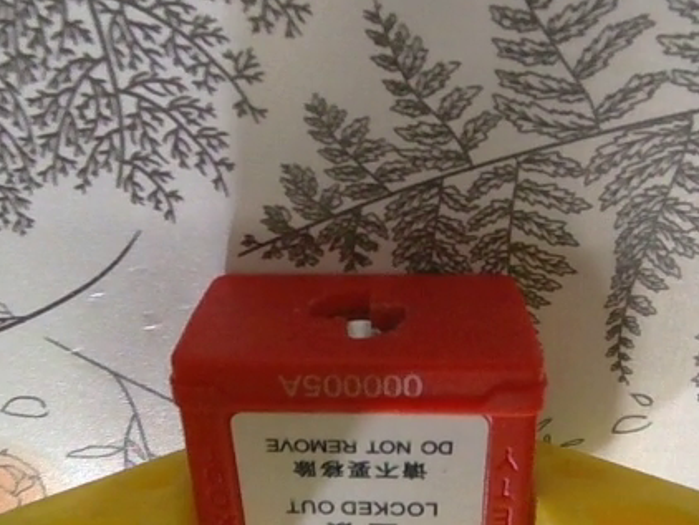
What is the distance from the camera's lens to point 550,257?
80 mm

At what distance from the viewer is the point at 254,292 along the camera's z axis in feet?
0.256

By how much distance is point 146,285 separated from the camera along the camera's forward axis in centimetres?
8.5

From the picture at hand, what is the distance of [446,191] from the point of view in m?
0.077

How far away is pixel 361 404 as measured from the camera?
0.216ft

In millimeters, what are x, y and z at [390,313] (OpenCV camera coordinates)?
(5, 6, 74)

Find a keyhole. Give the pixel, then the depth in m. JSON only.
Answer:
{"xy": [360, 317], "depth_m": 0.077}

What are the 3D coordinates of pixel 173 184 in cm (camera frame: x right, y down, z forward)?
(-2.2, -1.0, 7.9)

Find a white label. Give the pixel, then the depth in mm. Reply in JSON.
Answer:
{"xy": [360, 496], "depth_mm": 71}

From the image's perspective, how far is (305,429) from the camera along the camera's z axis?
0.068 meters

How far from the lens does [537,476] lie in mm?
79

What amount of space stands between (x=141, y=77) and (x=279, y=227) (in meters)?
0.024

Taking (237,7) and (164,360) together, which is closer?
(237,7)

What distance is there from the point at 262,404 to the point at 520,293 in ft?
0.107

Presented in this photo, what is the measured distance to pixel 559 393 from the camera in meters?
0.089

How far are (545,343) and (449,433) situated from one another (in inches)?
0.98

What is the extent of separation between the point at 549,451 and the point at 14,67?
82 millimetres
